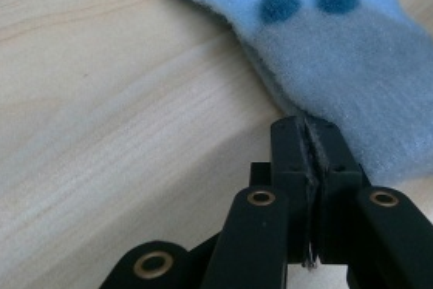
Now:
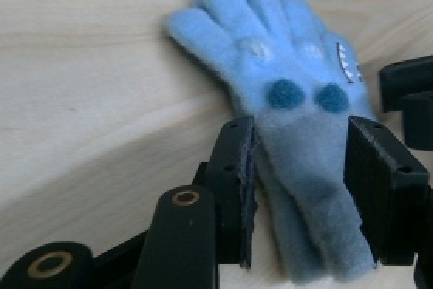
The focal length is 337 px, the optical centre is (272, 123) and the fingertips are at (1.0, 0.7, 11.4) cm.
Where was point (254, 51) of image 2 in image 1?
out of view
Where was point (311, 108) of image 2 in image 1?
[311, 15]
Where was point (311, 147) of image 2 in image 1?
[321, 57]
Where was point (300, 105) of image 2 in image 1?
[296, 13]
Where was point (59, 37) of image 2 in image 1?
[65, 14]
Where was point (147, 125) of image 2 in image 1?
[159, 77]
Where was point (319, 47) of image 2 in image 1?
out of view
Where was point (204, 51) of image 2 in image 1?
out of view
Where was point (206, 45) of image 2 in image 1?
out of view
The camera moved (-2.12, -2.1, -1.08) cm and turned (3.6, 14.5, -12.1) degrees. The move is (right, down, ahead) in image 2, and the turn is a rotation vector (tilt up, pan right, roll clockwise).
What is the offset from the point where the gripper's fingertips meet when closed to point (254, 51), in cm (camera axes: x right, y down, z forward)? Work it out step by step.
In image 1: out of view, so can't triangulate
Estimated depth ≈ 12.7 cm
Right of the camera = (x - centre x) · depth / focal length = (254 - 272) · 12.7 / 337 = -0.7 cm
Down from the camera = (y - centre y) · depth / focal length = (51 - 123) · 12.7 / 337 = -2.7 cm
Offset = (right, down, depth) - fingertips = (-0.7, -2.7, 12.7) - (1.0, 0.7, 11.4) = (-1.7, -3.4, 1.3) cm
Would the fingertips close on that exact spot? no
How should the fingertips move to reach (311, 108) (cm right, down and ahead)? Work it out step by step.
In image 1: (311, 15)
Lens distortion: small
Without the rotation = (311, 15) rotated by (-3.6, -14.5, 12.1) degrees = (245, 40)
Shift in y = 40 - 108 = -68 px
Pixels from centre = 40 - 123 = -83 px
Depth = (focal length · move down - pixels from centre · move ahead) / shift = (337 · (-2.1) - (-83) · (-1.08)) / (-68) = (-707.7 - 89.64) / (-68) = -797.34 / (-68) = 11.7 cm
Right of the camera = (x - centre x) · depth / focal length = (311 - 272) · 11.7 / 337 = 1.4 cm
Down from the camera = (y - centre y) · depth / focal length = (108 - 123) · 11.7 / 337 = -0.5 cm
Offset = (right, down, depth) - fingertips = (1.4, -0.5, 11.7) - (1.0, 0.7, 11.4) = (0.4, -1.2, 0.3) cm
Would the fingertips close on that exact spot? maybe
